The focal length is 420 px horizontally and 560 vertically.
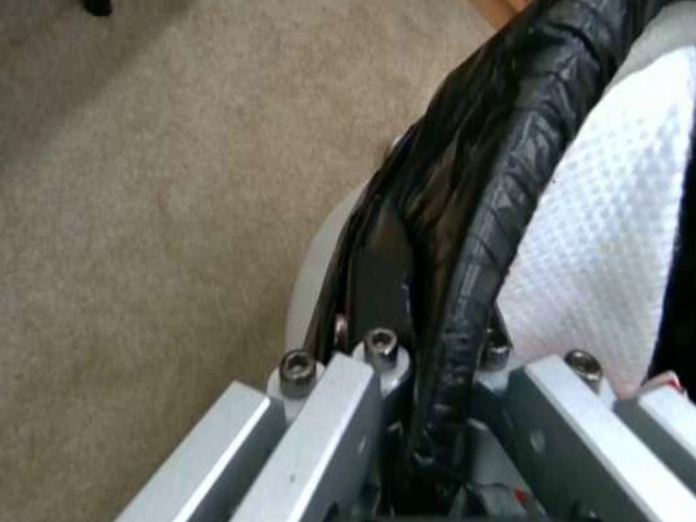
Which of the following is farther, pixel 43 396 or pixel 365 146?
pixel 365 146

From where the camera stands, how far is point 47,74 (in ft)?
1.379

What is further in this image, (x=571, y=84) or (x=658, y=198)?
(x=658, y=198)

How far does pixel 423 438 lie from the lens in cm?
8.6

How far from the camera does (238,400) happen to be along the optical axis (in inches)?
3.16

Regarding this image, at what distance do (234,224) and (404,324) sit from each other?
39.5 centimetres

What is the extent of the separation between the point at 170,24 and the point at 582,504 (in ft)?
1.839

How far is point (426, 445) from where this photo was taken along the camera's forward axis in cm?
8.6

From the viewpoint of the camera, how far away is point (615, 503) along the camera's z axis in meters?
0.062

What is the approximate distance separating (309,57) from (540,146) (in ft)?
1.816

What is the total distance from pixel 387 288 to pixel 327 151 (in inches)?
18.36

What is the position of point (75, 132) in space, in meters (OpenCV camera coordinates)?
(-0.265, -0.094, 0.416)

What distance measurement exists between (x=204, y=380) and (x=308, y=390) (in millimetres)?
347

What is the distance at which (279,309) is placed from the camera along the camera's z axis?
0.461m

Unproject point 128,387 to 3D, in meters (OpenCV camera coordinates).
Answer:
(-0.189, 0.082, 0.374)

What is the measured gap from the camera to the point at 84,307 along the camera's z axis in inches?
14.83

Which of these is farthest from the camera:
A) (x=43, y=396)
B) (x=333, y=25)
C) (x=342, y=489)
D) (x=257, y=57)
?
(x=333, y=25)

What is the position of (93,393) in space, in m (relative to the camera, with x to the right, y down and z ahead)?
(-0.211, 0.082, 0.360)

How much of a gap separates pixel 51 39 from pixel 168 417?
31.3cm

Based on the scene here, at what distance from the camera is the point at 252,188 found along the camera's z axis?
48.8cm

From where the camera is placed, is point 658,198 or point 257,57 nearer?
point 658,198

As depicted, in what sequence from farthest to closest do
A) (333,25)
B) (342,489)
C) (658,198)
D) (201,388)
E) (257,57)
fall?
1. (333,25)
2. (257,57)
3. (201,388)
4. (658,198)
5. (342,489)

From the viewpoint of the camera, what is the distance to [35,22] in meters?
0.430
